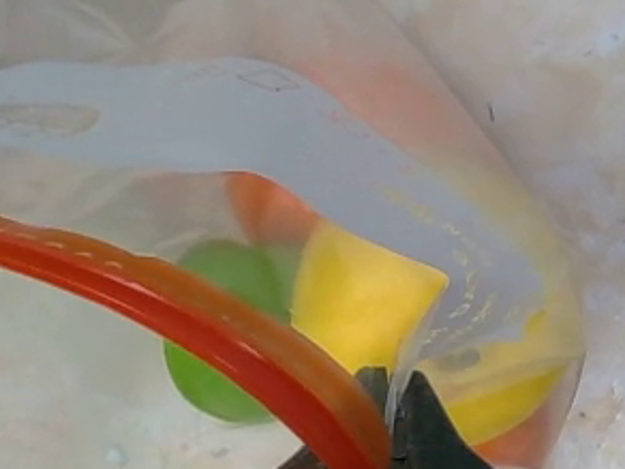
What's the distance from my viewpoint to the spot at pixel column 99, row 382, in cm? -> 35.2 centimetres
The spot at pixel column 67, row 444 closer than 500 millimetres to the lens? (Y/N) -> Y
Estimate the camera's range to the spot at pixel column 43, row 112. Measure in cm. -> 35.2 centimetres
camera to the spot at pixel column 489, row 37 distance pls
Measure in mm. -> 325 millimetres
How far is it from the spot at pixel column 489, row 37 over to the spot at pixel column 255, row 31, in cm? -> 9.2 centimetres
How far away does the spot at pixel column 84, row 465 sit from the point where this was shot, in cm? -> 35.3 centimetres
